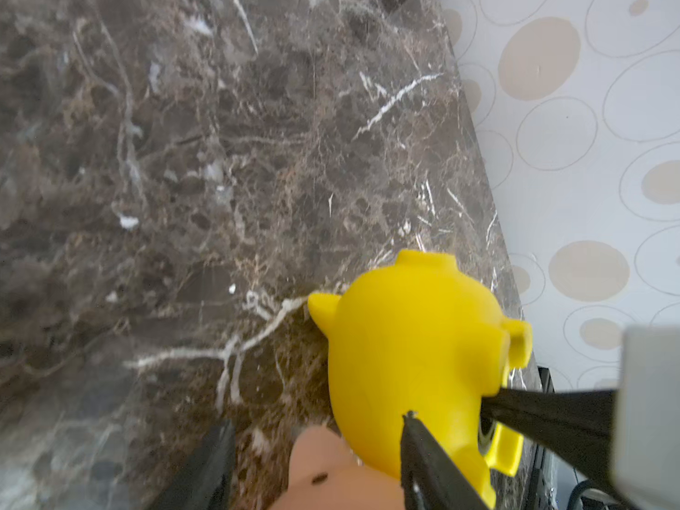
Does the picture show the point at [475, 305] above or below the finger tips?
above
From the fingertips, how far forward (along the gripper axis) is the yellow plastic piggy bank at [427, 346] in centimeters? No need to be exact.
4
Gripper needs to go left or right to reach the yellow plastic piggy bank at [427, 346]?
right
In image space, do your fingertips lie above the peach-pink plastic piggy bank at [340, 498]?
yes
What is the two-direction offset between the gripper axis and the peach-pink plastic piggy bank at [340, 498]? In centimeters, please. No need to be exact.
right by 1, down by 5
